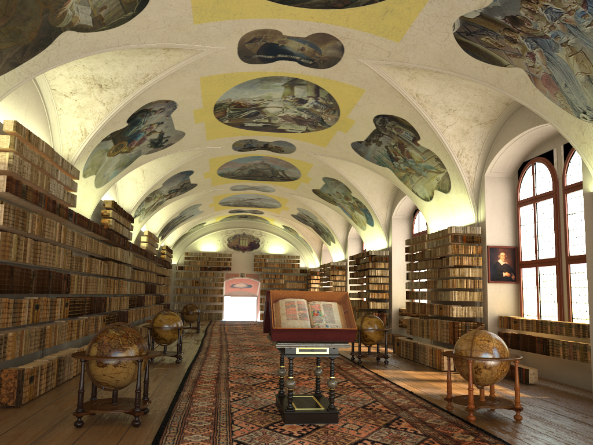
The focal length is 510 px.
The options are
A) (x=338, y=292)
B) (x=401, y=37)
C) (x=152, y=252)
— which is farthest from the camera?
(x=152, y=252)

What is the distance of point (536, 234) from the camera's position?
42.6ft

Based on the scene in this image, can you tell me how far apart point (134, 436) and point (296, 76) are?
9536 mm

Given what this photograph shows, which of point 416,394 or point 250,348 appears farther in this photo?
point 250,348

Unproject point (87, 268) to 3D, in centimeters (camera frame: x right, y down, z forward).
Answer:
(-557, 95, 1367)

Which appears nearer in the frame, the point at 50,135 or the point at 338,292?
the point at 338,292

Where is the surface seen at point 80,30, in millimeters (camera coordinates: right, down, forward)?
(-3695, -3455, 8771)

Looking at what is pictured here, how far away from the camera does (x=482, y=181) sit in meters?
14.2

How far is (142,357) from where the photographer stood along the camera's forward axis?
7.36m

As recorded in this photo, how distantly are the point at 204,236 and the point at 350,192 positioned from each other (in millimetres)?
18627

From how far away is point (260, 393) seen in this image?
387 inches

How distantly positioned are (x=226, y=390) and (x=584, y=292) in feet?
26.2

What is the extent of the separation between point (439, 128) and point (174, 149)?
8951 mm

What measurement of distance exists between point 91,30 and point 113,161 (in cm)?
646

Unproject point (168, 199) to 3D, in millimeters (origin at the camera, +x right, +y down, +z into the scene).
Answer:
(-5998, -1550, 24011)

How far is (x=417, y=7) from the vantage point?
948 centimetres

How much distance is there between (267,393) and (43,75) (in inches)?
327

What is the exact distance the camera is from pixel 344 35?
10.9m

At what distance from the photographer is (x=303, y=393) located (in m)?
9.92

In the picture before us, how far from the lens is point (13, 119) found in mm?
10213

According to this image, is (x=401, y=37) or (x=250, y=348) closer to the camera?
(x=401, y=37)

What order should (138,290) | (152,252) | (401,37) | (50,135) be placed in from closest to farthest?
(401,37) → (50,135) → (138,290) → (152,252)

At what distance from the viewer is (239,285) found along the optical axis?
3961 centimetres
